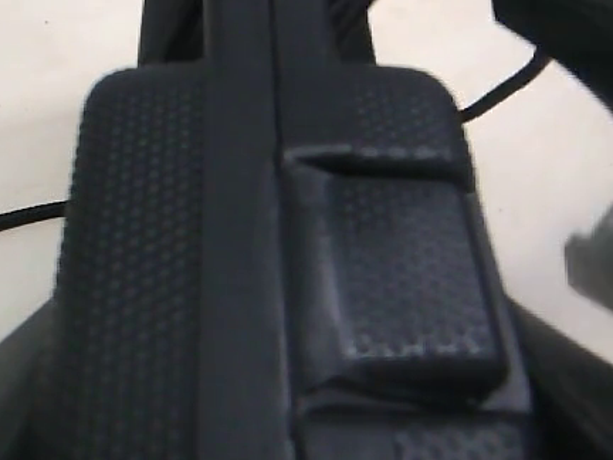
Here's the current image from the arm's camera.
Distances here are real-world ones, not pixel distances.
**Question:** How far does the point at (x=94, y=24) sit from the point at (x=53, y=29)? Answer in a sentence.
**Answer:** A string stretched from the point at (x=53, y=29) to the point at (x=94, y=24) would measure 2 centimeters.

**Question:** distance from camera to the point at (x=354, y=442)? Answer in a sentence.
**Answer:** The camera's distance to the point at (x=354, y=442) comes out to 8 centimeters.

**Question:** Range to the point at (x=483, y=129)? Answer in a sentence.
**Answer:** The camera depth at the point at (x=483, y=129) is 42 centimeters.

